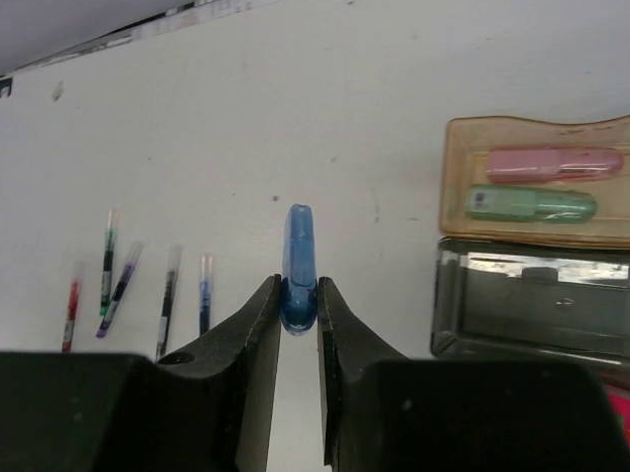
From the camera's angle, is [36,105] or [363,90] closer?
[363,90]

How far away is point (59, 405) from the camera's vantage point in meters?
0.031

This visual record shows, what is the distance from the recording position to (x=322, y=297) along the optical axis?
0.393ft

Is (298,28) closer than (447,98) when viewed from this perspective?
No

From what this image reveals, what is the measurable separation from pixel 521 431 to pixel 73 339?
0.650m

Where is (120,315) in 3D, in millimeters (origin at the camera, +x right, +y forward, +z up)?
(-253, 510, -104)

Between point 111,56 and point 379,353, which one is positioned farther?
point 111,56

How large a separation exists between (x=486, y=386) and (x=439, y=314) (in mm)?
245

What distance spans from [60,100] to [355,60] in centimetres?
50.9

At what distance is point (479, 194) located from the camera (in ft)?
0.980

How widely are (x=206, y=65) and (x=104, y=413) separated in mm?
510

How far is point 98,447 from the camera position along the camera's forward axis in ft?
0.098

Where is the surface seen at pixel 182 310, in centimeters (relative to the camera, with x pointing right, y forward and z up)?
(-15.4, 45.9, -8.7)

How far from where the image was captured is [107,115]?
56.4 cm

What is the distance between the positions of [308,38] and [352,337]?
15.49 inches

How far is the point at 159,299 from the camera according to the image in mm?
479

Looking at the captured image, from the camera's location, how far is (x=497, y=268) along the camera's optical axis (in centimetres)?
30.3

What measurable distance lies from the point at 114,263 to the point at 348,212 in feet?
1.121

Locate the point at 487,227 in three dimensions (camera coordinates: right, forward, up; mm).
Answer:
(137, 311, 6)

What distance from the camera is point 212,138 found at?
0.460 m

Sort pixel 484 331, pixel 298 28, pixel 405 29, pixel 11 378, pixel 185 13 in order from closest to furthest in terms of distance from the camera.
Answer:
pixel 11 378
pixel 484 331
pixel 405 29
pixel 298 28
pixel 185 13

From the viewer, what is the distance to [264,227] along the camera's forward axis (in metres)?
0.413

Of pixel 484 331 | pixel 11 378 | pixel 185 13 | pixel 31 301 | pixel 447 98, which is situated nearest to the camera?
pixel 11 378
